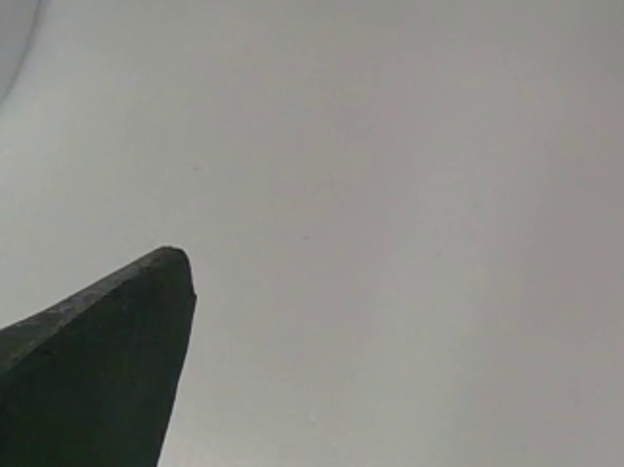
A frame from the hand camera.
Give an estimate of the distance between the surface at [294, 112] and the surface at [360, 446]. Measure in inches. Return JSON. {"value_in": 5}
Is the surface at [360, 446] less than 20 in away from where the picture was taken? Return JSON. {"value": true}
Would you say the surface at [203, 215] sits under 6 in away from the camera? Return JSON. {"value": false}
What is the distance between the camera and the surface at [26, 265]? Measure in inches. Return JSON. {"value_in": 13}
Guess how far the surface at [315, 388] is from the lens. Measure in inches. Return JSON. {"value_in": 13}
Is the surface at [294, 112] less than 30 in out from the lens? Return JSON. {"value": true}
From the viewpoint of this shot, is the surface at [391, 435] under 5 in away? Return JSON. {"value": false}
